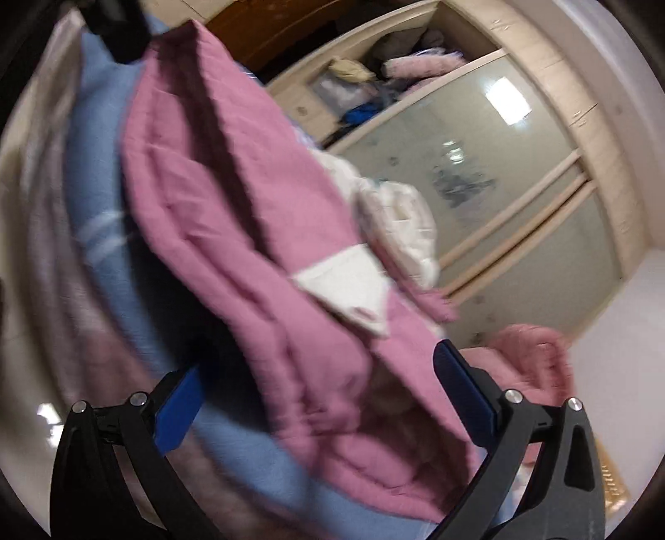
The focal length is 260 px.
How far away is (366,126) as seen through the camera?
1.159 metres

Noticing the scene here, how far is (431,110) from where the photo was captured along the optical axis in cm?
107.7

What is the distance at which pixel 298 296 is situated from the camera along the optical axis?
12.0 centimetres

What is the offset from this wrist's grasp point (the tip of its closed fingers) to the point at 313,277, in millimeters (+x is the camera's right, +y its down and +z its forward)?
(-10, -33, 13)

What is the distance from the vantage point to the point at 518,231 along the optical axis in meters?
1.118

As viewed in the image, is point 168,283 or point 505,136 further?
point 505,136

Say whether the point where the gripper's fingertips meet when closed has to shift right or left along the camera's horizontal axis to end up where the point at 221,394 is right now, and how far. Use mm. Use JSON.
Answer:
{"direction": "left", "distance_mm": 51}

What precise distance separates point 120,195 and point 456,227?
1.338 meters

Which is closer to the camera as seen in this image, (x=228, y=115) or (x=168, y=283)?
(x=168, y=283)

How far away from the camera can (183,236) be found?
0.099 meters

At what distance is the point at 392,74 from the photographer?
107.8 centimetres

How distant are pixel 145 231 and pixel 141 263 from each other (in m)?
0.017

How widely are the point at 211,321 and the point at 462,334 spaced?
1.449 metres

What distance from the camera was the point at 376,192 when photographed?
0.428 metres

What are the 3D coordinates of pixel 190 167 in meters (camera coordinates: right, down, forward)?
(-0.080, -0.060, 0.124)

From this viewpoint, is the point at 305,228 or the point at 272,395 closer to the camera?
the point at 272,395

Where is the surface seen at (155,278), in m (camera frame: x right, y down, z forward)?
(-0.081, 0.004, 0.100)

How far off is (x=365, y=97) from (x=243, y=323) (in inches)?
59.44

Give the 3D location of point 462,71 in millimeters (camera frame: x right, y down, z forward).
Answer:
(759, -1134, 967)

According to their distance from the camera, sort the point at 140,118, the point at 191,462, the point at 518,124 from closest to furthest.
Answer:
the point at 191,462, the point at 140,118, the point at 518,124

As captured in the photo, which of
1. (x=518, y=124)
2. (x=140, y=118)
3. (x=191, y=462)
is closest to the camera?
(x=191, y=462)

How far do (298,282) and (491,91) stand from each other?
162.3 centimetres

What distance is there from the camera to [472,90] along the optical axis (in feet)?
3.245

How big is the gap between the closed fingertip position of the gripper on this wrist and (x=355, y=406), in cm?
4.7

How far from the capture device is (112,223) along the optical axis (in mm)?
88

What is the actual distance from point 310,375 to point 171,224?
0.092 meters

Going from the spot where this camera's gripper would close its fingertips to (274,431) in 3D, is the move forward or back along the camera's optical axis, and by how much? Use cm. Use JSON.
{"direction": "back", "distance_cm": 2.1}
